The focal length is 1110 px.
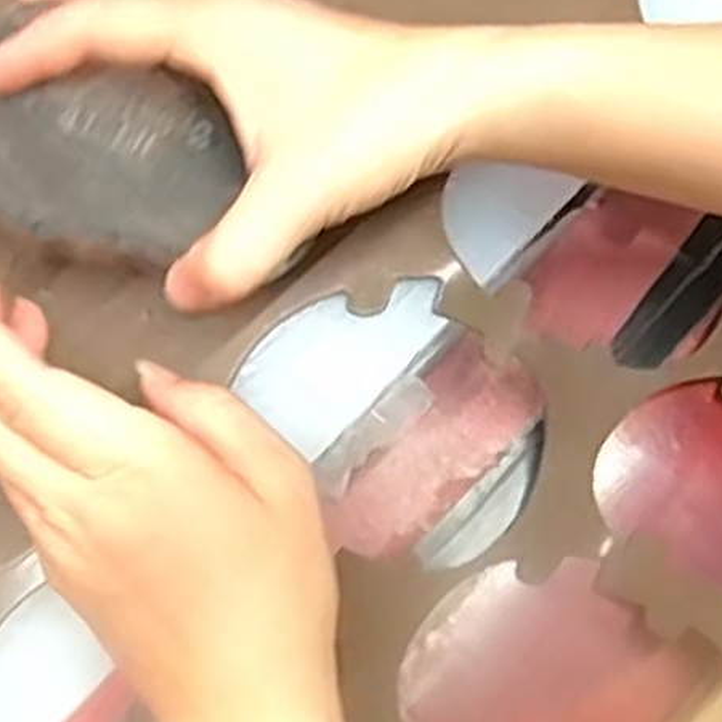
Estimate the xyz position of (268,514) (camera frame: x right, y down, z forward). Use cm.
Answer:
(-2.4, 4.0, 29.2)

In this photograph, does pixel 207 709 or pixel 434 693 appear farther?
pixel 434 693

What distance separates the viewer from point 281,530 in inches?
11.51

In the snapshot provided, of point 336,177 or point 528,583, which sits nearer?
point 336,177

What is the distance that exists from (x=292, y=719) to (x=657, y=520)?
18.4 centimetres

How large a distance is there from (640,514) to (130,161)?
225 millimetres

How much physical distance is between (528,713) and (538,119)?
0.208 metres

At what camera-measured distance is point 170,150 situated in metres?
0.327

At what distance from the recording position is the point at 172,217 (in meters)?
0.316

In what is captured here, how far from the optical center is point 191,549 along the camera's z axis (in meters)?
0.280

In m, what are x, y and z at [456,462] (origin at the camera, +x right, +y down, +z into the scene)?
(0.034, 0.037, 0.407)

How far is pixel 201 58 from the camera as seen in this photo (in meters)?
0.302

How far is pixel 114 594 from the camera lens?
28.8 cm

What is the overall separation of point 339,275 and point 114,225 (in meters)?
0.079

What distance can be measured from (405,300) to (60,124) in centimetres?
12.1

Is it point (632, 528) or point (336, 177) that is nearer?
point (336, 177)

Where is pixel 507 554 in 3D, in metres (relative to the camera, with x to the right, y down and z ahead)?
(0.053, 0.070, 0.410)

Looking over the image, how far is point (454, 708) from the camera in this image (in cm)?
39.0

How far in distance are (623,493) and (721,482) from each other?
0.038 m

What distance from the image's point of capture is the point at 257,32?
11.82 inches

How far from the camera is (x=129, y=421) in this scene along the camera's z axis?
0.281m

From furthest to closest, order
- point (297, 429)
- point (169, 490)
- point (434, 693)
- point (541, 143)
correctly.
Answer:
point (434, 693) → point (297, 429) → point (541, 143) → point (169, 490)

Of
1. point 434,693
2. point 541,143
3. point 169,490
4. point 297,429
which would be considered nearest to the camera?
point 169,490
